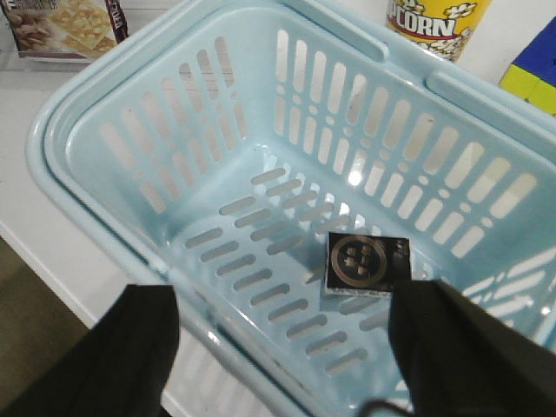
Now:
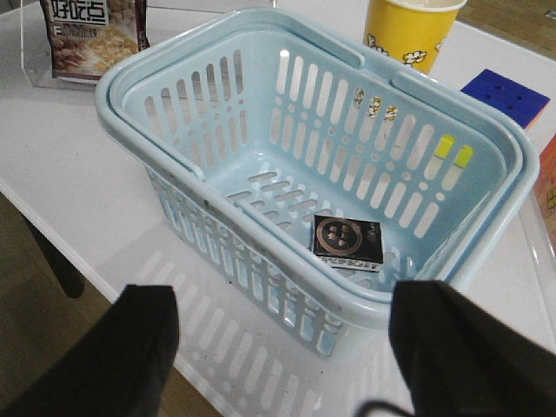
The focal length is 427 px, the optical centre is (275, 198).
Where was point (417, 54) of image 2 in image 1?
[463, 7]
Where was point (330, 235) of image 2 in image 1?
[347, 261]
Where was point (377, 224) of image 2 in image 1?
[405, 241]
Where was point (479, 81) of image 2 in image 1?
[542, 37]
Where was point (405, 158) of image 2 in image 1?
[443, 174]
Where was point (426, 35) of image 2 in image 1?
out of view
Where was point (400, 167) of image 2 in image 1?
[436, 182]
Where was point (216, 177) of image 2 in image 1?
[213, 181]
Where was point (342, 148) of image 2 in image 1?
[362, 150]
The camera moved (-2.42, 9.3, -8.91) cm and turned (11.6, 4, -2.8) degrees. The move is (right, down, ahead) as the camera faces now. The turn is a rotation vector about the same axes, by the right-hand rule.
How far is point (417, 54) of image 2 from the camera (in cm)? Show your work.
Match in image 1: (463, 7)
Lens distortion: small
Without the rotation = (463, 7) rotated by (-11.6, -4, 2.8) degrees = (424, 115)
Disparity in y = 115 − 54 = 61 px
Pixels from centre = 115 − 198 = -83 px
Depth = (focal length × move down − pixels from centre × move ahead) ÷ disparity = (427 × 9.3 − (-83) × (-8.91)) ÷ 61 = (3971.1 − 739.53) ÷ 61 = 3231.57 ÷ 61 = 53.0 cm
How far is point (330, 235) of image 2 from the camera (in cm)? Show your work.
Match in image 1: (347, 261)
Lens distortion: small
Without the rotation = (347, 261) rotated by (-11.6, -4, 2.8) degrees = (314, 355)
Disparity in y = 355 − 235 = 120 px
Pixels from centre = 355 − 198 = 157 px
Depth = (focal length × move down − pixels from centre × move ahead) ÷ disparity = (427 × 9.3 − 157 × (-8.91)) ÷ 120 = (3971.1 − (-1398.87)) ÷ 120 = 5369.97 ÷ 120 = 44.7 cm
